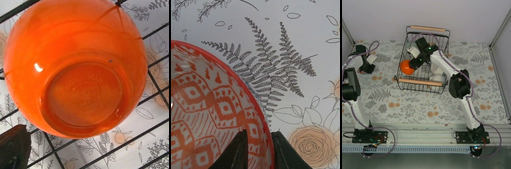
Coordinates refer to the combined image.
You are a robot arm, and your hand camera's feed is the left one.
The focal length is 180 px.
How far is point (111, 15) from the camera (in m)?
0.117
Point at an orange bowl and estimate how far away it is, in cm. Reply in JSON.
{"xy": [75, 62], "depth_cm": 9.9}
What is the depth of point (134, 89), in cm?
11.5
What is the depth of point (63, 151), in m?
0.192
